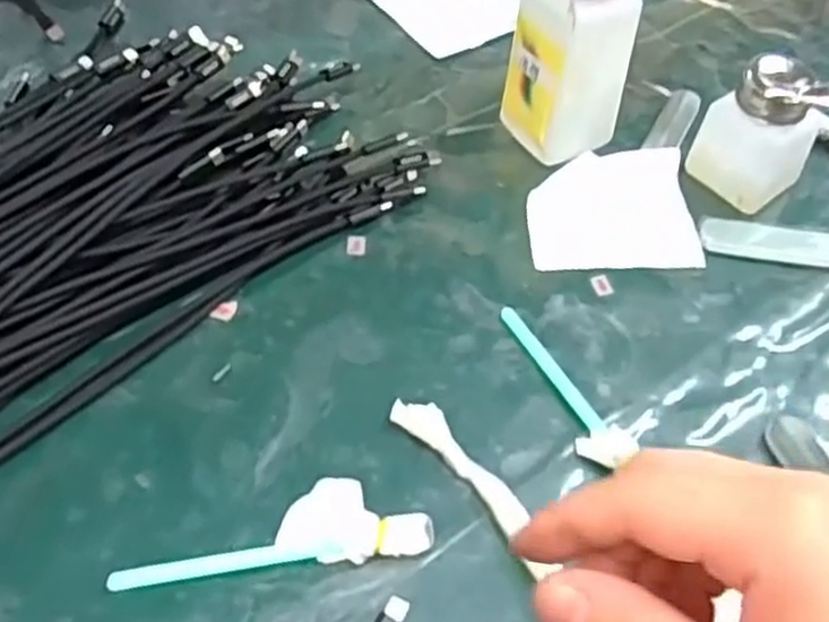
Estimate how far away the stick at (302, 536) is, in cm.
32.4
